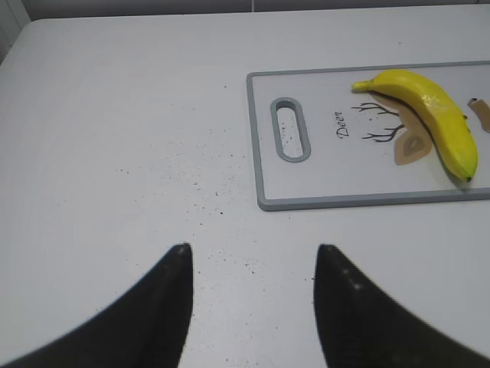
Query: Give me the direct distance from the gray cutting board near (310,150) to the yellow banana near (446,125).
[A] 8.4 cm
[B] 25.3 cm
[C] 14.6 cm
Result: [C]
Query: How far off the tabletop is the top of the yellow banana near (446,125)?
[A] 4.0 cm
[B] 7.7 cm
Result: [A]
